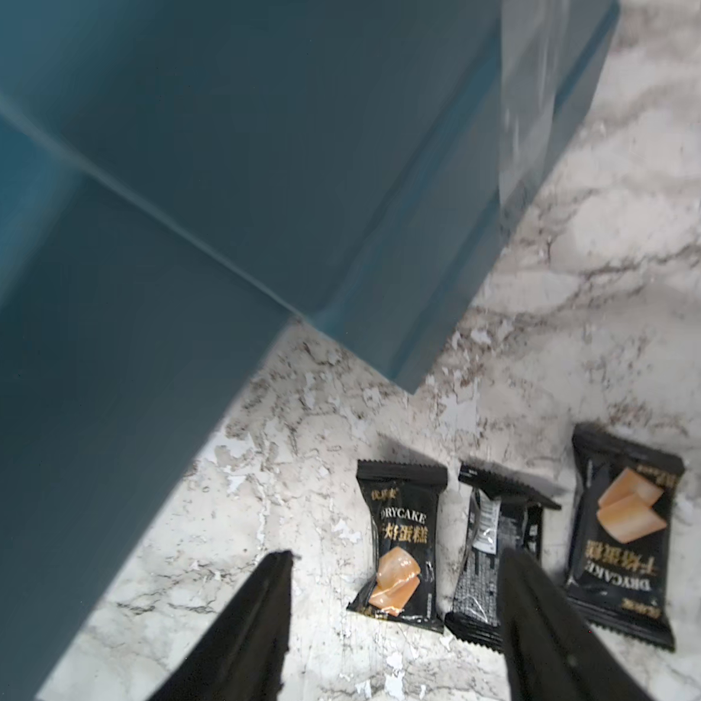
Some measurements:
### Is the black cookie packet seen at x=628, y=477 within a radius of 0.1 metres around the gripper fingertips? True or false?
False

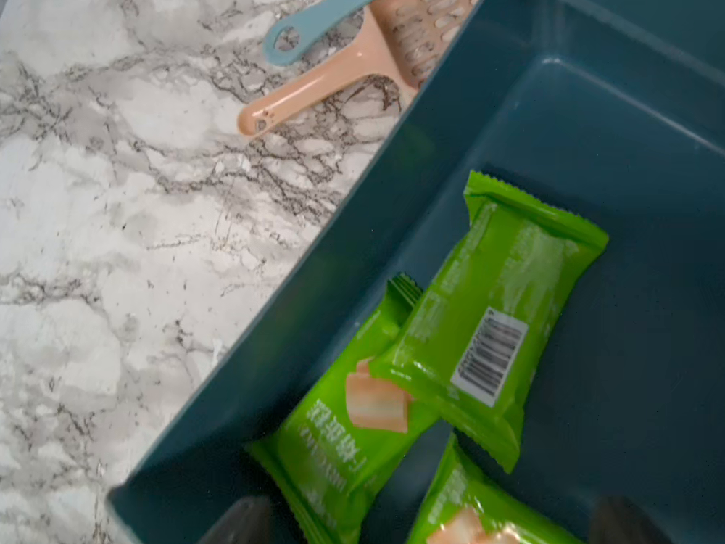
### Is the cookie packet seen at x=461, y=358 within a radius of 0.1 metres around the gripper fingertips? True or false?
True

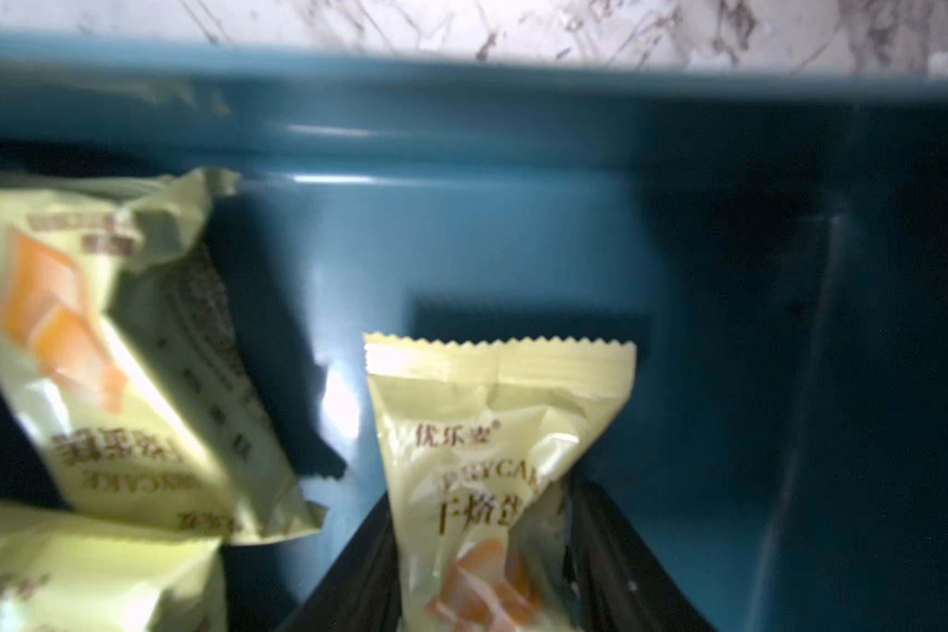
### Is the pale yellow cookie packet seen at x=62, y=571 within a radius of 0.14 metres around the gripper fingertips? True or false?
True

